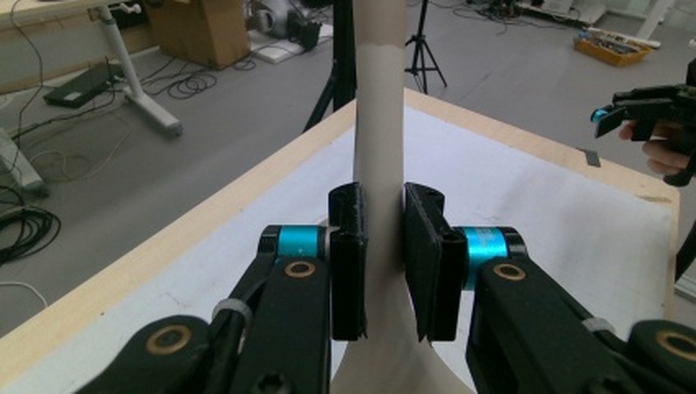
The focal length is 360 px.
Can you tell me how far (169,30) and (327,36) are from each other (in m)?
1.001

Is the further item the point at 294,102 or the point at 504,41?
the point at 504,41

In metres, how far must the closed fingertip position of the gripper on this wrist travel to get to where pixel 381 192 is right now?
0.019

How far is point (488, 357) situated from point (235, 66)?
7.808 ft

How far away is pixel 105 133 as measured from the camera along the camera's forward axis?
5.399 feet

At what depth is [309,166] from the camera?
58.0 cm

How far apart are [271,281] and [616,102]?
1.529 feet

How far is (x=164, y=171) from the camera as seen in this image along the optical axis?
1.476 metres

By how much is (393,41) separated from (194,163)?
61.85 inches

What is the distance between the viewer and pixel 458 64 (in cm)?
239.1

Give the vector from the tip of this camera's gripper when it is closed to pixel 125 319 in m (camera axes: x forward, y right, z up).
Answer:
(0.271, -0.251, -0.126)

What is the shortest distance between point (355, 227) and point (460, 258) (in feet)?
0.077

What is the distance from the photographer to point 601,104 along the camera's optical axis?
2065mm

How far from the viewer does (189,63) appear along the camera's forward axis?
2196mm

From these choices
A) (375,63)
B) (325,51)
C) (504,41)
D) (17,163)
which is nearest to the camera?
(375,63)

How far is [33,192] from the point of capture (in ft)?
4.418

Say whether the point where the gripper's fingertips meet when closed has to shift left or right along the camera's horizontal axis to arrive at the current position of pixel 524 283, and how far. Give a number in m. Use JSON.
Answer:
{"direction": "right", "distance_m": 0.023}

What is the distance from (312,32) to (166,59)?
93.7cm

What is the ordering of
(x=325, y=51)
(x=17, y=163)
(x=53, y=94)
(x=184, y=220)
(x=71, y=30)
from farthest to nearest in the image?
(x=325, y=51), (x=53, y=94), (x=71, y=30), (x=17, y=163), (x=184, y=220)

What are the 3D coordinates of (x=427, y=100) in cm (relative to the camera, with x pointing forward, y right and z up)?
(77.1, 17.2, 20.7)

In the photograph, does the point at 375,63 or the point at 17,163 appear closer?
the point at 375,63

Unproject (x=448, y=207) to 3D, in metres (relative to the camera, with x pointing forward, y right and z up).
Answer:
(0.524, 0.148, -0.016)

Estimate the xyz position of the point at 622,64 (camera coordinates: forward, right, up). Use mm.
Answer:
(2452, 1908, 916)

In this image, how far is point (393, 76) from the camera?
0.095 metres

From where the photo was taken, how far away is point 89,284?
421mm

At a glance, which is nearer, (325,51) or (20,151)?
(20,151)

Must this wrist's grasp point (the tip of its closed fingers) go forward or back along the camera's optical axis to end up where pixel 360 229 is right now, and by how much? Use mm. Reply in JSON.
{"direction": "back", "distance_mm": 33}
